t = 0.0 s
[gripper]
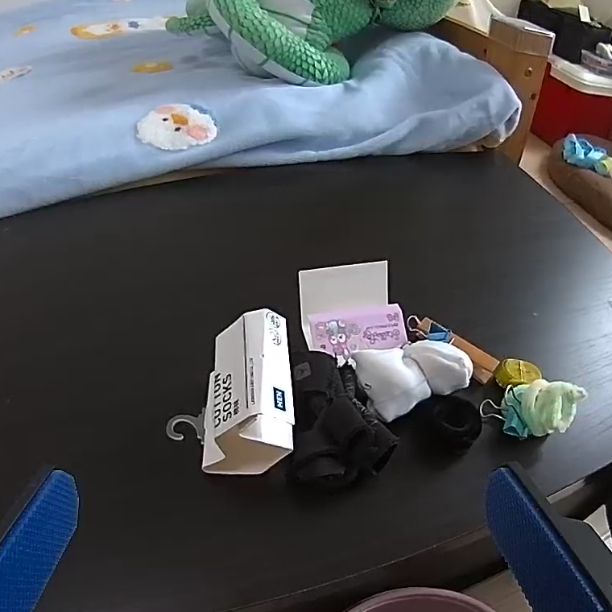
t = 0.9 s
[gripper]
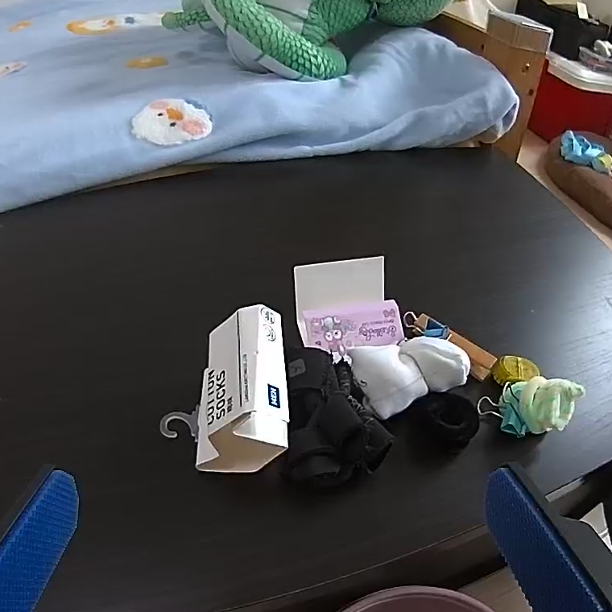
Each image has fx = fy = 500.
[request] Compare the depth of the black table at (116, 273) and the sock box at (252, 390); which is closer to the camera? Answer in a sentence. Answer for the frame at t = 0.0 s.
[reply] The sock box is in front.
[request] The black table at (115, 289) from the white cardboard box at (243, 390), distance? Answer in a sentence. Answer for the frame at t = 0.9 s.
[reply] It's about 6.9 inches.
